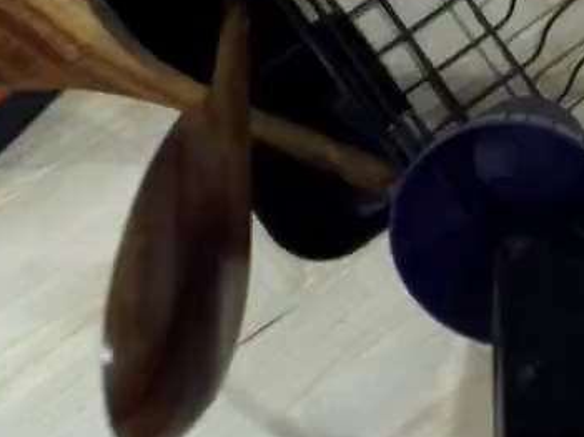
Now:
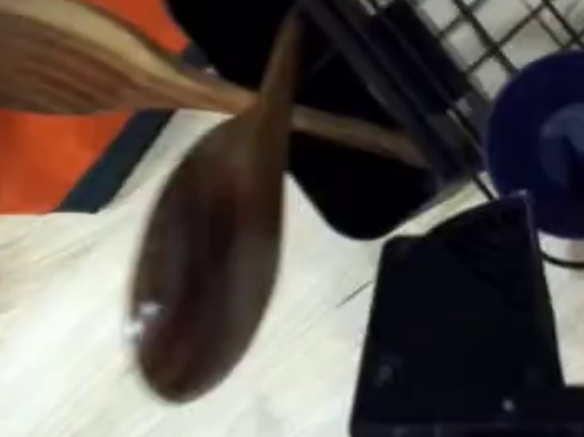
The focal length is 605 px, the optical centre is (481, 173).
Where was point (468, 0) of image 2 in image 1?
[408, 23]
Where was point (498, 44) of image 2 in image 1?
[436, 69]
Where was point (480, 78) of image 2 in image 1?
[412, 102]
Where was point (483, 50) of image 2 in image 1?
[421, 74]
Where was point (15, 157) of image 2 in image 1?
out of view
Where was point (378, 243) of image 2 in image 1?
[292, 276]
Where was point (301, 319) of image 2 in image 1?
hidden
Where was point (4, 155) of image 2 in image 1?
out of view
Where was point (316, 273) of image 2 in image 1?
hidden
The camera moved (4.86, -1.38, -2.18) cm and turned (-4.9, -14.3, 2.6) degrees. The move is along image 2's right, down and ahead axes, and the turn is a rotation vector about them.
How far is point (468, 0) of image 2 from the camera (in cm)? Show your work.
Same point in image 1: (408, 23)
Lens distortion: small
Corrected for the turn = (408, 23) rotated by (4.9, 14.3, -2.6) degrees = (552, -33)
Disparity in x = 552 − 468 = 84 px
Pixels from centre = 552 − 481 = 71 px
Depth = (focal length × move right − pixels from centre × move ahead) / disparity = (605 × 4.86 − 71 × (-2.18)) / 84 = (2940.3 − (-154.78)) / 84 = 3095.08 / 84 = 36.8 cm
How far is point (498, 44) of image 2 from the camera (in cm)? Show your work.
Same point in image 1: (436, 69)
Lens distortion: small
Corrected for the turn = (436, 69) rotated by (4.9, 14.3, -2.6) degrees = (583, 12)
Disparity in x = 583 − 498 = 85 px
Pixels from centre = 583 − 481 = 102 px
Depth = (focal length × move right − pixels from centre × move ahead) / disparity = (605 × 4.86 − 102 × (-2.18)) / 85 = (2940.3 − (-222.36)) / 85 = 3162.66 / 85 = 37.2 cm
